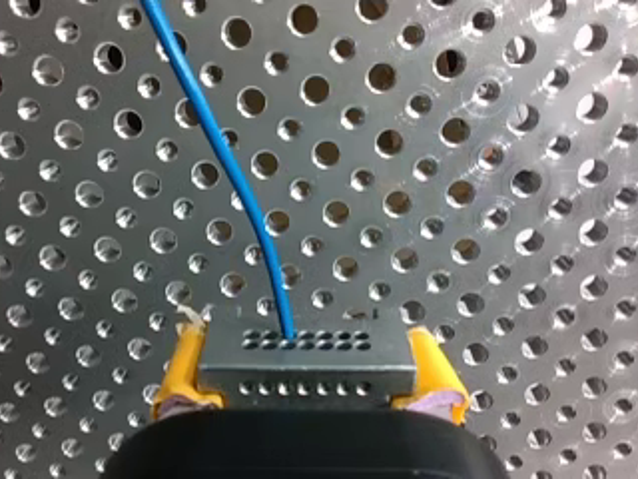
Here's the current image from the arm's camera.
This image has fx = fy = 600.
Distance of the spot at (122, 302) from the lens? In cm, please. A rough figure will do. 21 centimeters.
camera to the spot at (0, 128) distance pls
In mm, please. 191 millimeters.
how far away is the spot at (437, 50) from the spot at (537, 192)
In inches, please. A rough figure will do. 2 inches.
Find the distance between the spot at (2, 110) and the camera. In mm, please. 189 millimeters.
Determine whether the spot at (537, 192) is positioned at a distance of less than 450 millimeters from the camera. Yes.
